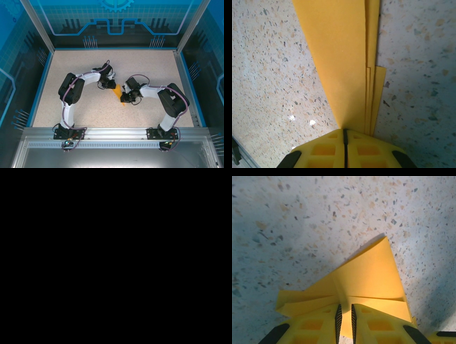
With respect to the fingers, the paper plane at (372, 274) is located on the right.
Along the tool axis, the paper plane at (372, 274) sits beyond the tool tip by 1.5 centimeters.
